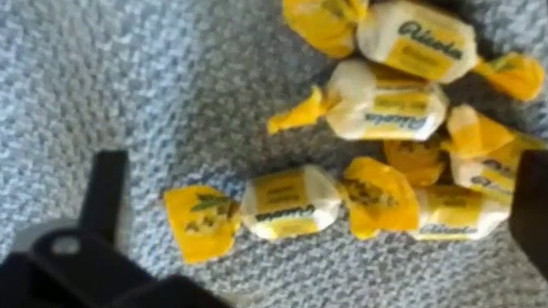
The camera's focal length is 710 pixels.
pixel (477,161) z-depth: 16.7 centimetres
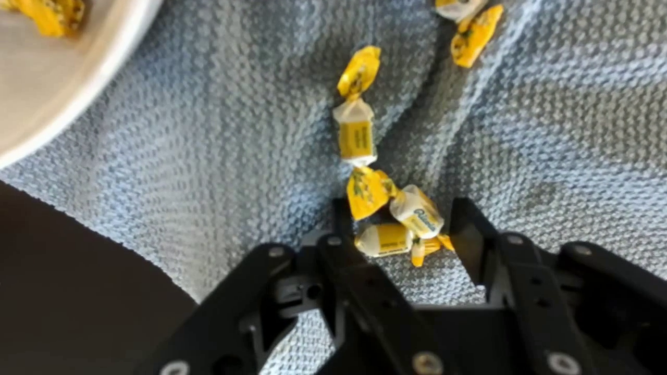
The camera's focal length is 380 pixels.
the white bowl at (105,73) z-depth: 7.6 centimetres
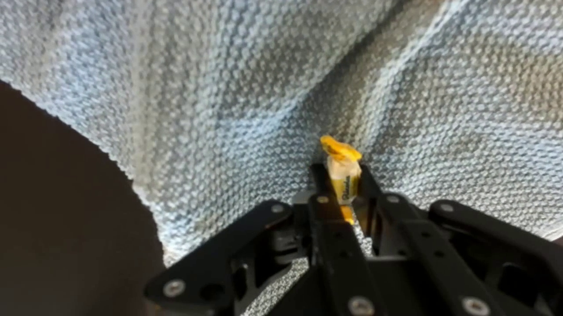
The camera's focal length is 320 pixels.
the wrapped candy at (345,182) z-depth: 14.9 centimetres
